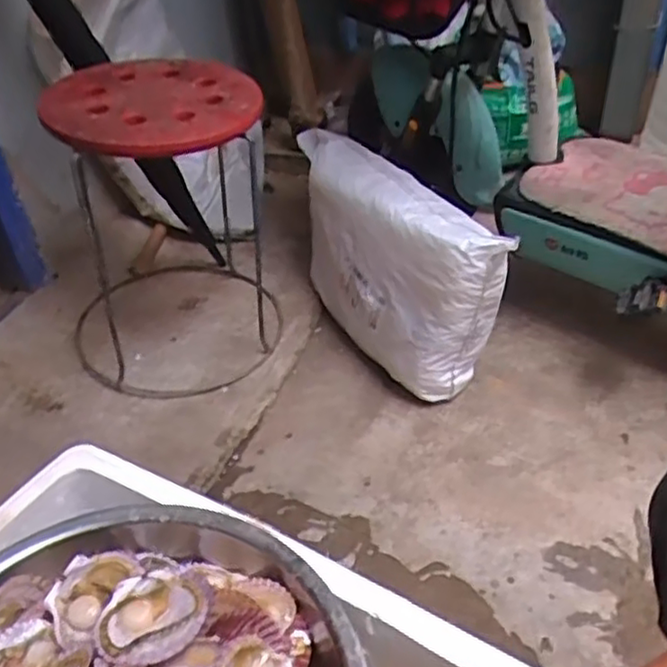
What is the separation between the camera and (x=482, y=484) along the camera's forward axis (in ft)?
3.350

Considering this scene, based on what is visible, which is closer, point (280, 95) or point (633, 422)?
point (633, 422)

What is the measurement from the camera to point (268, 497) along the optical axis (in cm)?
99.6

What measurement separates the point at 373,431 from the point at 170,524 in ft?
1.685

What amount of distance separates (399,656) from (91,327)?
0.919 metres

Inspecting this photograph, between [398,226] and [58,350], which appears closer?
[398,226]

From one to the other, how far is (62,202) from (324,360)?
0.605 meters

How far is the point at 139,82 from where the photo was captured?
3.467 feet

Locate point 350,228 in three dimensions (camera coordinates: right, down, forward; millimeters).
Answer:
(29, -181, 1190)

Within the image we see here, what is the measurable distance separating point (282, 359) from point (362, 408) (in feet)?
0.579

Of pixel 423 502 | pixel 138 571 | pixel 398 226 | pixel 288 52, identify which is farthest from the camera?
pixel 288 52

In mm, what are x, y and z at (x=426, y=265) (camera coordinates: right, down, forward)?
(141, -103, 1045)

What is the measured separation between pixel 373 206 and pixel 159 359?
0.468 m

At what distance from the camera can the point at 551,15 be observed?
1.532 meters

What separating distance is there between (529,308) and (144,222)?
872 mm

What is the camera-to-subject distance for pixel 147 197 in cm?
152.2

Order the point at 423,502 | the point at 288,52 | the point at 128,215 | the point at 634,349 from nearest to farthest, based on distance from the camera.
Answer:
the point at 423,502, the point at 634,349, the point at 128,215, the point at 288,52

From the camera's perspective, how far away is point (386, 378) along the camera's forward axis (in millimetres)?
1203

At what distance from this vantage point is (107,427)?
44.61 inches

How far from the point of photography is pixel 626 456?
3.411 feet

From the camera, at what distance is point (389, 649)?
57.4 centimetres

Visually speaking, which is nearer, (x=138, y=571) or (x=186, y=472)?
(x=138, y=571)

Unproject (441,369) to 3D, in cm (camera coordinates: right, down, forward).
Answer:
(17.5, 5.7, 111.2)
